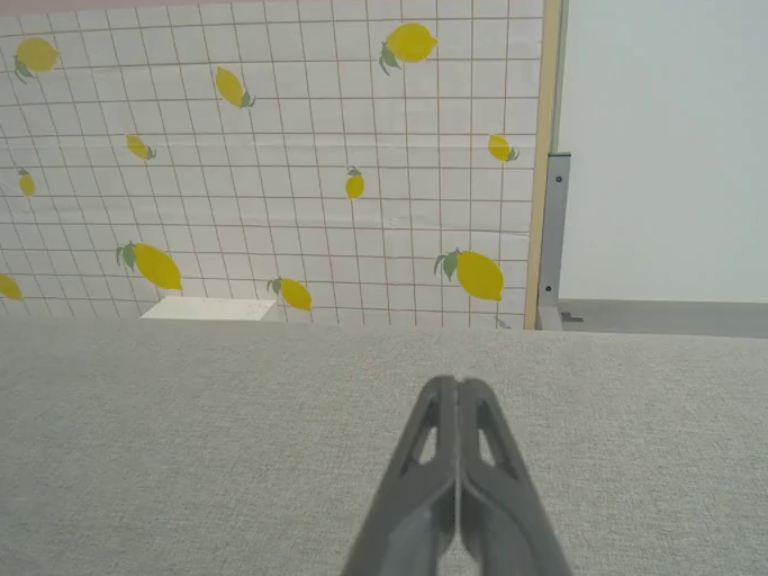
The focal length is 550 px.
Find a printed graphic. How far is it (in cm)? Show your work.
Position in the image: (478, 273)
Opposite edges: (444, 254), (500, 289)
Apparent size = √((500 − 444)² + (289 − 254)²) = 66 px
Actual size ≈ 10.8 cm
Distance = focal length × actual size / apparent size = 550 × 10.8 / 66 = 90.0 cm
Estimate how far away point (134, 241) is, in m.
0.942
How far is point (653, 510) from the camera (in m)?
0.275
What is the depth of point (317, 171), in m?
0.844
